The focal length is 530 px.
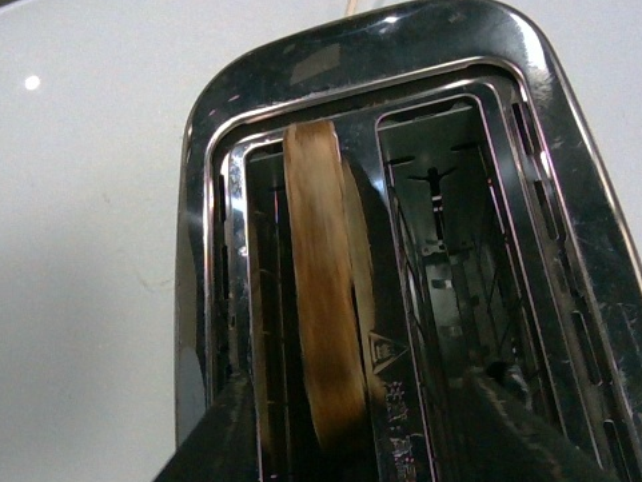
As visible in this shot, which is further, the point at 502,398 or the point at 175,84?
the point at 175,84

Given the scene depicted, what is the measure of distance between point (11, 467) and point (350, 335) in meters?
0.384

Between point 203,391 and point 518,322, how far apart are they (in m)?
0.106

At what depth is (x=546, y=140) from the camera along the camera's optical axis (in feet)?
0.600

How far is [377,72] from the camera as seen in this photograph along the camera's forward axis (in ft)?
0.684

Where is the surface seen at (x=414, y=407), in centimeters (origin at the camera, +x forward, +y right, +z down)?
(16.0, 2.8, 5.1)

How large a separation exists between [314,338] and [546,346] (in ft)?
0.228

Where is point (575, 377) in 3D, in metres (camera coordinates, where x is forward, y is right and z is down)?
(0.154, 0.073, 0.039)

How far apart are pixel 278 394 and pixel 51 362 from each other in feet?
1.060

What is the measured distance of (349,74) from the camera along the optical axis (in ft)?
0.695

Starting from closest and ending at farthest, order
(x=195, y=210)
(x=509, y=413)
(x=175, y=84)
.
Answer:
(x=509, y=413)
(x=195, y=210)
(x=175, y=84)

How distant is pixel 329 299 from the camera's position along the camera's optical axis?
149 millimetres

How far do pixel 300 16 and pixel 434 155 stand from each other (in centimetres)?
31.9

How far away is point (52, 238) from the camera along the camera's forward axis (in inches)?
18.49

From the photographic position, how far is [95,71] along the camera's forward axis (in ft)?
1.760

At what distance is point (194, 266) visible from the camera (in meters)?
0.196

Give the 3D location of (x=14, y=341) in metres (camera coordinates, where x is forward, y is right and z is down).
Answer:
(0.439, -0.265, 0.086)

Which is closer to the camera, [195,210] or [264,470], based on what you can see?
[264,470]

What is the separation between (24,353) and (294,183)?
38.0cm

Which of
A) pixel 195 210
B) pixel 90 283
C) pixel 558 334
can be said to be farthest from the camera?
pixel 90 283

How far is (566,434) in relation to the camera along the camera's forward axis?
14.9cm

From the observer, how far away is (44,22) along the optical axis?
23.06 inches

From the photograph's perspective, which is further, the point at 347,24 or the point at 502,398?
the point at 347,24
